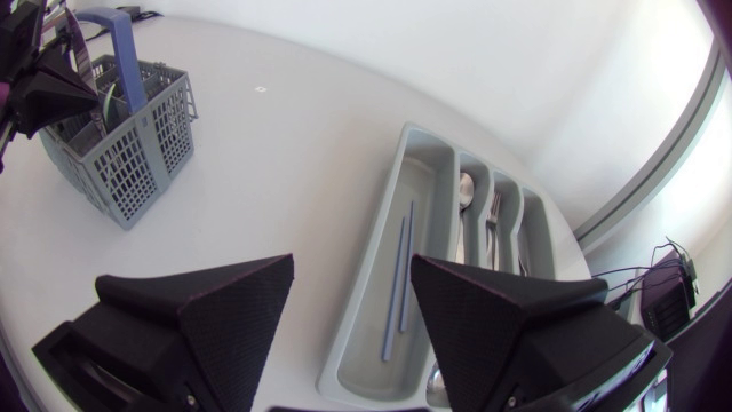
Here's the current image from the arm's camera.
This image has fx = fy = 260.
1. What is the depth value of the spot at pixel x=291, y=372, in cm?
18.3 cm or so.
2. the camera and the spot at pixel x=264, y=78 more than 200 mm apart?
Yes
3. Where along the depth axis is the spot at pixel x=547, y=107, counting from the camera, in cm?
49.7 cm.
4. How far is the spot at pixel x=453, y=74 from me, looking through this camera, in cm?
55.0 cm or so.
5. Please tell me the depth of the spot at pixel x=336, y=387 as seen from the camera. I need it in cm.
Somewhere near 16.1 cm.
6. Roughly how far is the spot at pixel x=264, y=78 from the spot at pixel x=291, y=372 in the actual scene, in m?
It's about 0.481 m.
